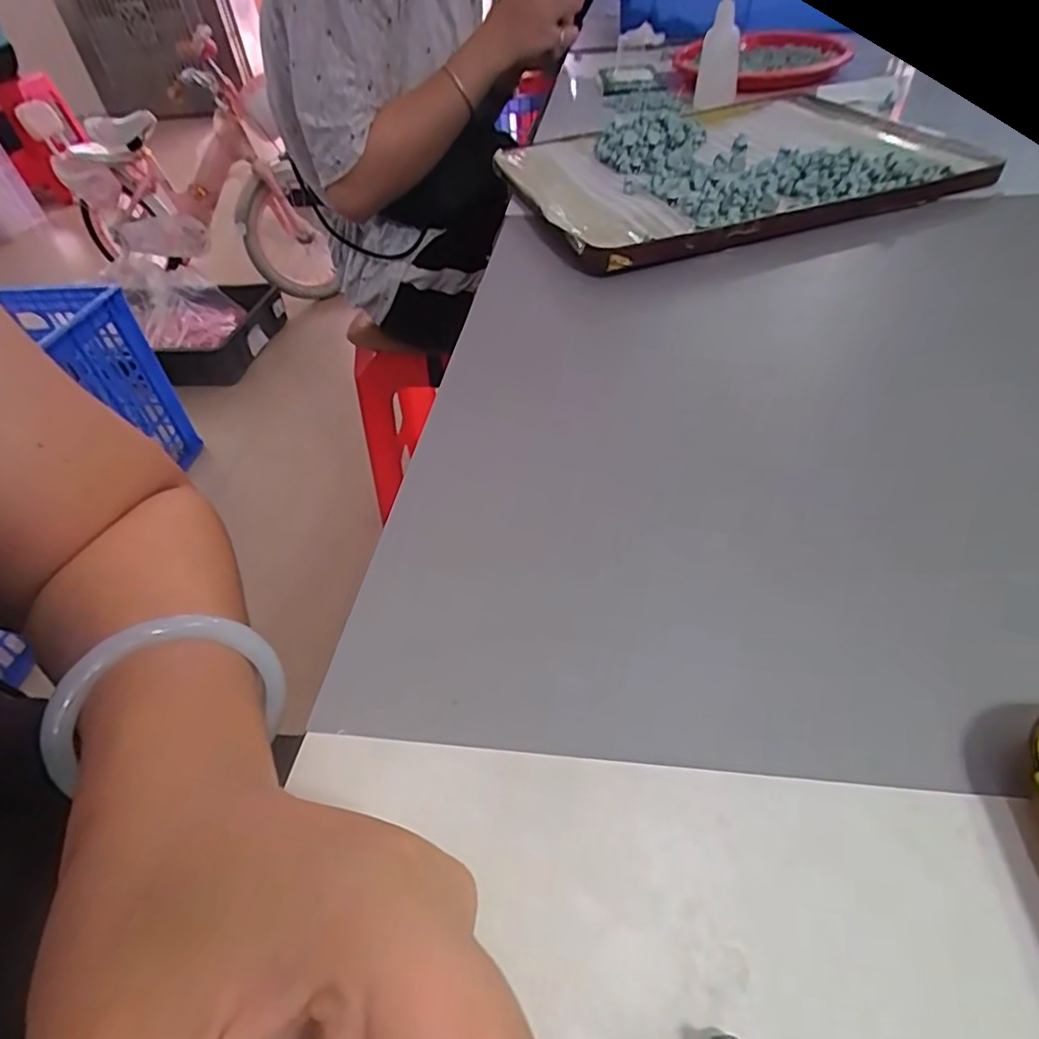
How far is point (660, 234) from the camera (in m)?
0.458
